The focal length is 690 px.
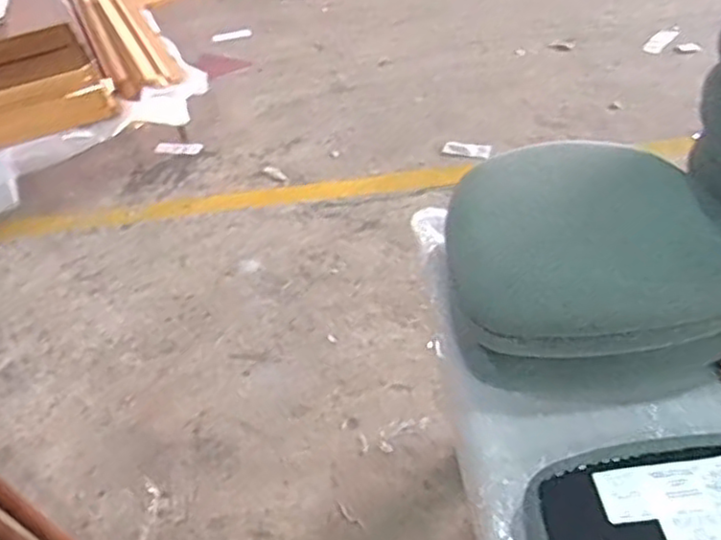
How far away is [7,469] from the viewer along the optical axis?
2052 millimetres

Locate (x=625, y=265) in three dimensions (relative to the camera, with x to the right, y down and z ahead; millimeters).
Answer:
(394, -6, 1046)

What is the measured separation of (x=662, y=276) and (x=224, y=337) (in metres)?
1.672

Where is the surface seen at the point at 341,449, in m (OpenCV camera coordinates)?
(-0.055, 0.523, 2.011)

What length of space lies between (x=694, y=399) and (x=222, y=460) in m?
1.384

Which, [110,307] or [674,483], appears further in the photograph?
[110,307]

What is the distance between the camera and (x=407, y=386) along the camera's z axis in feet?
7.211

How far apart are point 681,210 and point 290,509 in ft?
4.247

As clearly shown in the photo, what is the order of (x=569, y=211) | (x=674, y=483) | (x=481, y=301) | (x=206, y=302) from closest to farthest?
(x=674, y=483) → (x=481, y=301) → (x=569, y=211) → (x=206, y=302)

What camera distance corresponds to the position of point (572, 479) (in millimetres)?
911

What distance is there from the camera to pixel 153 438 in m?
2.111

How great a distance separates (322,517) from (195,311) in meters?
0.950

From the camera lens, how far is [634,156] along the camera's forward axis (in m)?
1.240

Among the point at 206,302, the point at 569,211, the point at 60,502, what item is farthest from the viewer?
the point at 206,302

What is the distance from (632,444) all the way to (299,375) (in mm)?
1394

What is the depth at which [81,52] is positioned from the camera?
258.0 centimetres

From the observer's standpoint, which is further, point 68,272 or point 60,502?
point 68,272

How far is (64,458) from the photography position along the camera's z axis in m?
2.070

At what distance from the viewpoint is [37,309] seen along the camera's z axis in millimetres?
2559

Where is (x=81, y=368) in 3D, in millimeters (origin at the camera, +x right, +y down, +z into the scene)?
(-941, 332, 2298)

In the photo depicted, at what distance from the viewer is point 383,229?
2.769 meters

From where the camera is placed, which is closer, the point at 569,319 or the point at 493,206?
the point at 569,319

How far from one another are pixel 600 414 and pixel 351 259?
5.455 feet
